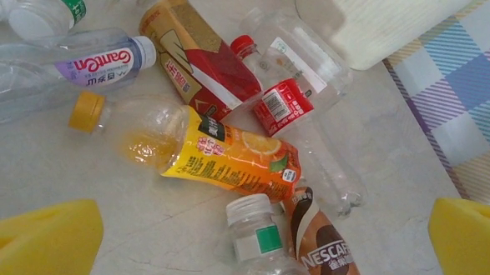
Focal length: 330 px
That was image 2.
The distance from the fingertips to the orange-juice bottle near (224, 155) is 18.9 cm.
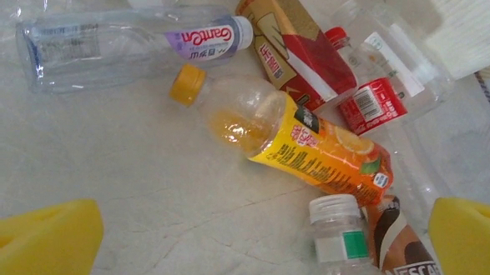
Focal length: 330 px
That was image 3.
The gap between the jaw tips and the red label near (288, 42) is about 23.1 cm.
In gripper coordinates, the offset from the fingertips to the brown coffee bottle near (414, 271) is 11.9 cm right, 16.7 cm down and 10.0 cm forward.
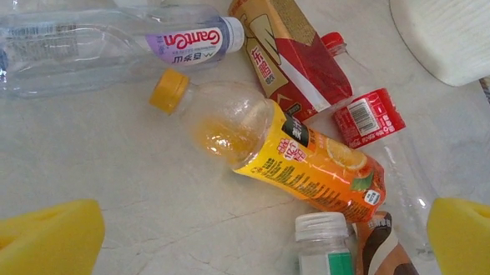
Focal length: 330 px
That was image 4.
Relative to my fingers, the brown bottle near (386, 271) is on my right.
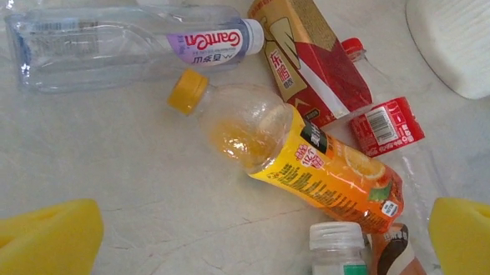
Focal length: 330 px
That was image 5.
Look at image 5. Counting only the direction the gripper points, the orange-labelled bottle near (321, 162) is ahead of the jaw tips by 12.6 cm.
